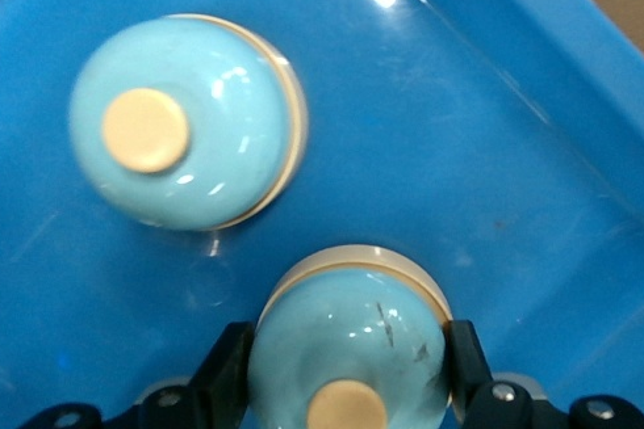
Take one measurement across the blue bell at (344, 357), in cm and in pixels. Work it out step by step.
Physical size ≈ 5.1 cm
Endpoints: (250, 357), (444, 357)
Size in pixels = 444 - 250 = 194 px
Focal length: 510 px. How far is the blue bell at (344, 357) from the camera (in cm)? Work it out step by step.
Depth = focal length × physical size / size in pixels = 510 × 5.1 / 194 = 13.4 cm
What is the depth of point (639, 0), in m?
0.159
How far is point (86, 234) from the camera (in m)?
0.166
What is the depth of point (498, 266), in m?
0.167
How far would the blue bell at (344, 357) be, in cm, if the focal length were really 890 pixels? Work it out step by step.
Depth = focal length × physical size / size in pixels = 890 × 5.1 / 194 = 23.4 cm
